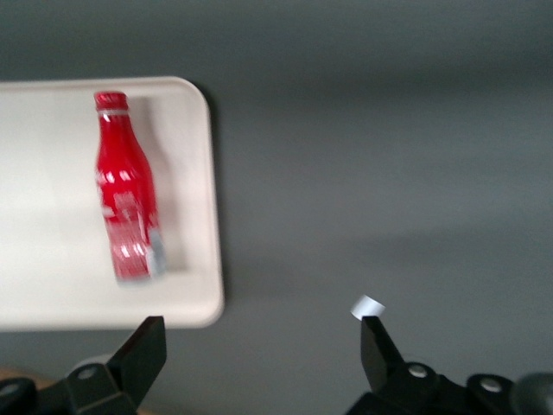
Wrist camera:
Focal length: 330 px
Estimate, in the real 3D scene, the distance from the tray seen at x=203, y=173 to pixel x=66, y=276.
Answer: 20.5 centimetres
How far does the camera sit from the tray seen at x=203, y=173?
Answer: 35.9 centimetres
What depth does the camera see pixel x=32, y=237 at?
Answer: 37.6 centimetres
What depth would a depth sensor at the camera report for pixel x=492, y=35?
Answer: 33.0 centimetres
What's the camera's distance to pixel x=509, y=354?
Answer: 39.8 centimetres
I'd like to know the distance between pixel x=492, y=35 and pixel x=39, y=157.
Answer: 49.1 centimetres
